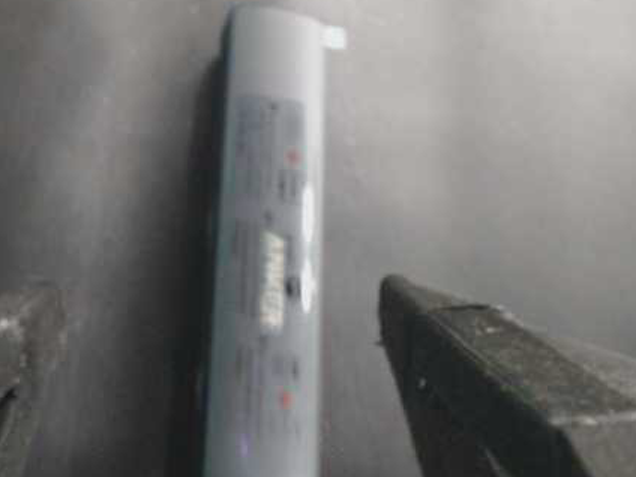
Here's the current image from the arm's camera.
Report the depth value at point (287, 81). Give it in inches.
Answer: 8
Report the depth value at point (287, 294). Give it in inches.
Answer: 7
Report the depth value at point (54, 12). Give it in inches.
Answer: 8
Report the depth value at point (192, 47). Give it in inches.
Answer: 8
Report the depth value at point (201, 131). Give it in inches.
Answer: 8
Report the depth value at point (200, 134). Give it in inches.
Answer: 8
